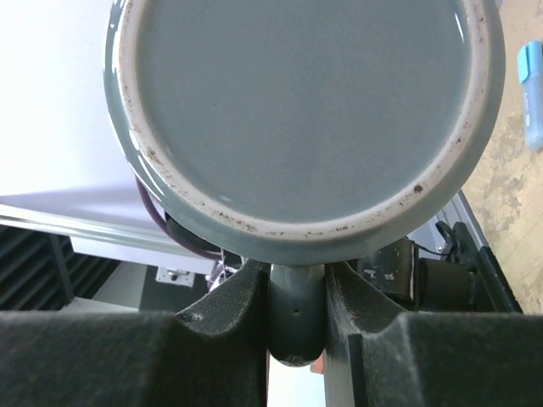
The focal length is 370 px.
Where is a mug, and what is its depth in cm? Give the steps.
Location: (303, 109)
Opposite edges: (116, 132), (490, 132)
Apparent size = 490 - 116 = 374 px
Actual size: about 9.6 cm
Distance = focal length * actual size / apparent size = 370 * 9.6 / 374 = 9.5 cm
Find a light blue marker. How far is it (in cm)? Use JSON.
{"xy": [530, 57], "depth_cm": 36.7}
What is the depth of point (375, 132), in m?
0.094
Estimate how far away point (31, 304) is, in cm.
269.6
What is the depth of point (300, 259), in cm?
9.3
